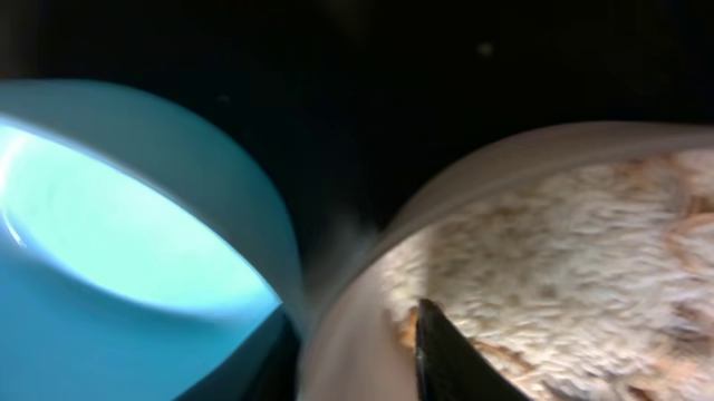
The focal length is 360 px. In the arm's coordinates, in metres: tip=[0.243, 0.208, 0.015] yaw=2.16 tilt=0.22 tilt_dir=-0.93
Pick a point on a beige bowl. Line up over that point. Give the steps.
Beige bowl: at (368, 277)
Going straight down, the gripper lands at: (359, 311)
Error right in the image ≈ 0.002 m
Error up in the image ≈ 0.008 m
Image right, in the arm's axes = (cos(yaw), sin(yaw)) = (cos(2.16), sin(2.16)) = (-0.556, 0.831)
Image up, in the arm's axes = (-sin(yaw), cos(yaw)) = (-0.831, -0.556)
Move = error right × image right + error up × image up = 0.002 × (-0.556, 0.831) + 0.008 × (-0.831, -0.556) = (-0.008, -0.003) m
Goal = tip + move = (0.243, 0.208) + (-0.008, -0.003) = (0.235, 0.205) m
Distance to move = √((-0.008)² + (-0.003)²) = 0.009 m
Lined up before moving (within 0.02 m)? 0.009 < 0.02, so yes
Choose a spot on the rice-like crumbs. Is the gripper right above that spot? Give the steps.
Rice-like crumbs: at (558, 256)
Going straight down, the gripper lands at: (359, 311)
Error right in the image ≈ 0.051 m
Error up in the image ≈ 0.017 m
Image right, in the arm's axes = (cos(yaw), sin(yaw)) = (cos(2.16), sin(2.16)) = (-0.556, 0.831)
Image up, in the arm's axes = (-sin(yaw), cos(yaw)) = (-0.831, -0.556)
Move = error right × image right + error up × image up = 0.051 × (-0.556, 0.831) + 0.017 × (-0.831, -0.556) = (-0.042, 0.033) m
Goal = tip + move = (0.243, 0.208) + (-0.042, 0.033) = (0.201, 0.241) m
Distance to move = √((-0.042)² + 0.033²) = 0.053 m
Lined up (within 0.02 m)? 0.053 ≥ 0.02, so no
